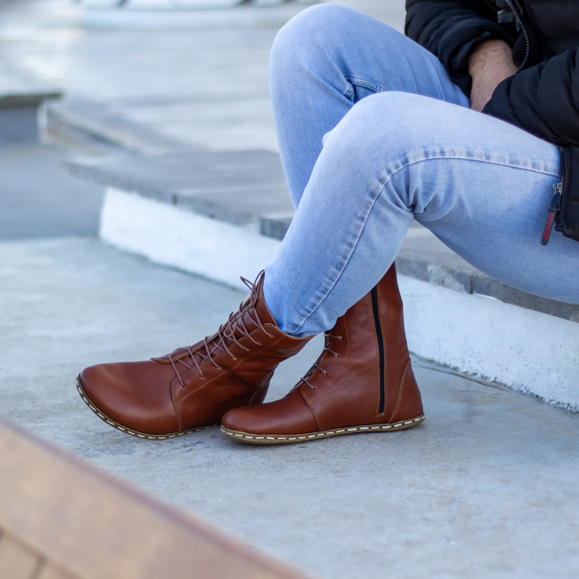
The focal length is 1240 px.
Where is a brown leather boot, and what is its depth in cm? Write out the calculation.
Pixel: (192, 376)
Edge pixels: (97, 414), (309, 338)
Size in the image = sqrt((309 - 97)**2 + (414 - 338)**2) = 225 px
True size ~ 30.0 cm
Depth = focal length * true size / size in the image = 1240 * 30.0 / 225 = 165.3 cm
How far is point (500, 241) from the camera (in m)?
1.55
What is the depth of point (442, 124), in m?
1.49
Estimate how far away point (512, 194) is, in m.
1.51
